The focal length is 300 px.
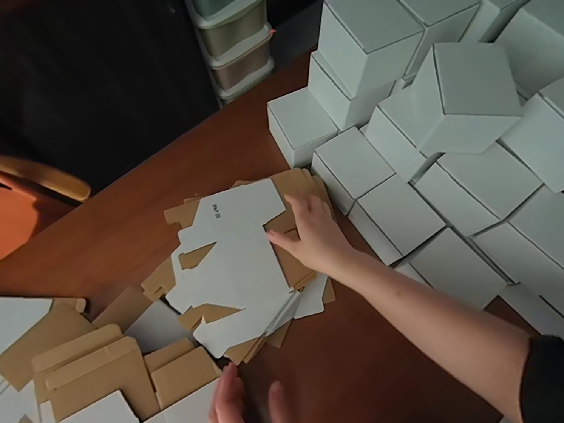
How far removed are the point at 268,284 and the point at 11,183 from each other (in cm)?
72.1

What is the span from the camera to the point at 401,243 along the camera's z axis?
0.546 m

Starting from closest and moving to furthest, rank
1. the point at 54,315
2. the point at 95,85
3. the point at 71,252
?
1. the point at 54,315
2. the point at 71,252
3. the point at 95,85

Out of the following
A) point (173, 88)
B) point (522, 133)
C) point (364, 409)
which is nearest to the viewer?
point (522, 133)

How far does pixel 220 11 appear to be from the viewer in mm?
1085

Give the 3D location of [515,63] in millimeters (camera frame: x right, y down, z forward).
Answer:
(350, -222, 450)

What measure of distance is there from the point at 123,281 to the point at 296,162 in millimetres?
389

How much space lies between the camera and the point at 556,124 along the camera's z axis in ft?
1.145

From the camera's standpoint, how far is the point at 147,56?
1.056 metres

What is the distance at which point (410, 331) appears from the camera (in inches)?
14.17

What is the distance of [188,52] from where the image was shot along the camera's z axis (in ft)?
3.611

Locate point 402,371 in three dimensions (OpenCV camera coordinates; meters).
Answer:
(0.258, 0.342, 0.638)

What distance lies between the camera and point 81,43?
36.77 inches

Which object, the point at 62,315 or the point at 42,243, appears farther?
the point at 42,243

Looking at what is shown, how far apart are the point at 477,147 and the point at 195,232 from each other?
0.431 meters

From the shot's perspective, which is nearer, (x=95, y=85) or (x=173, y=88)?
(x=95, y=85)

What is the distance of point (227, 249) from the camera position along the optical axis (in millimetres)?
484

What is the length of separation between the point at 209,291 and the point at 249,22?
1.170m

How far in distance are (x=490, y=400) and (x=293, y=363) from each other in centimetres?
43.2

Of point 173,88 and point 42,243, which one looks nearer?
point 42,243

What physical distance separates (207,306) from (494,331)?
1.187ft

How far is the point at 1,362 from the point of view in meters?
0.418

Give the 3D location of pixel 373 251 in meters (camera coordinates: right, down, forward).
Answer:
(0.164, 0.072, 0.537)
